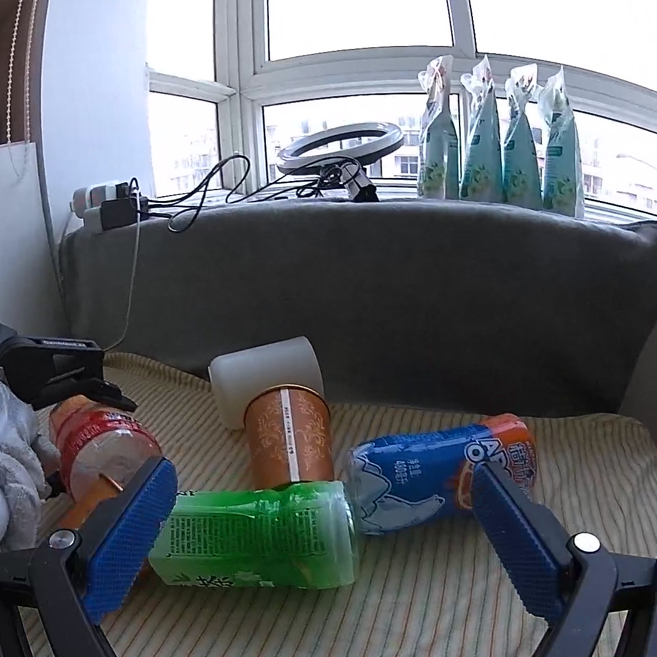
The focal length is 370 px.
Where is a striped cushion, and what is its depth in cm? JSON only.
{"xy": [379, 642], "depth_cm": 16.2}
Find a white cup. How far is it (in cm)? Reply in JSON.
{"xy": [267, 376], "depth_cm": 32.0}
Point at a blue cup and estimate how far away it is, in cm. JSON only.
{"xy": [434, 479], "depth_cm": 21.0}
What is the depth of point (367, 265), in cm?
36.0
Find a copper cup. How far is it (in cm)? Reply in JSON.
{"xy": [292, 442], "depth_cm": 24.5}
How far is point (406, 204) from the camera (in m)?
0.34
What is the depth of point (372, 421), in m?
0.35
